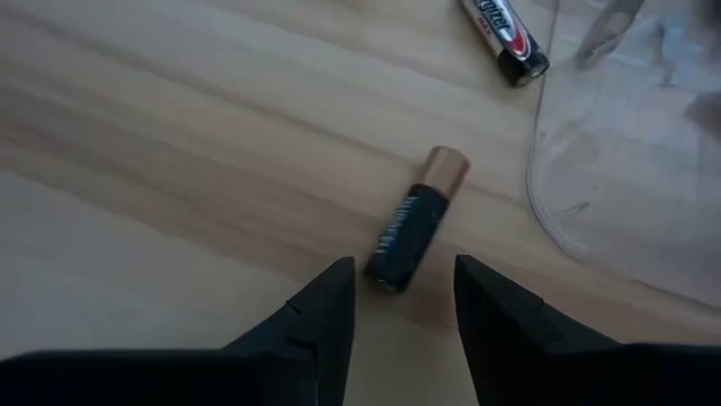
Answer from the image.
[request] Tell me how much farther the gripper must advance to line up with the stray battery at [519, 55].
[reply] Roughly 5.4 centimeters.
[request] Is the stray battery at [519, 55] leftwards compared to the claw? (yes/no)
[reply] No.
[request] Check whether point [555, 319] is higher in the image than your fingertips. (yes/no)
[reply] No.
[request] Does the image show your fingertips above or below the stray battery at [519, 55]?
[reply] Below.
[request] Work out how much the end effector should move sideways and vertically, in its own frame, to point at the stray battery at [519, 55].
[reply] Right: 4.9 centimeters and up: 6.0 centimeters.
